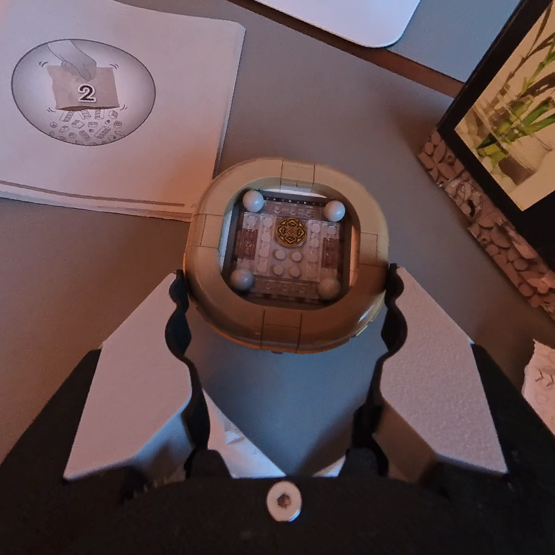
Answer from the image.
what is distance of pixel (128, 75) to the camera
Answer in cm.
Around 23.2 centimeters.
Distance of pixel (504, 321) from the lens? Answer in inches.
Roughly 7.2 inches.
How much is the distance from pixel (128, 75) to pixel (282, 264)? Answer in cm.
Best guess: 20.0 centimeters.
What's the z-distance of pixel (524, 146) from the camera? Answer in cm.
The depth is 15.3 centimeters.
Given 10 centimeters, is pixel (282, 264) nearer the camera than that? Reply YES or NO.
NO
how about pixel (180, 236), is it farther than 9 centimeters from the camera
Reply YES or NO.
YES
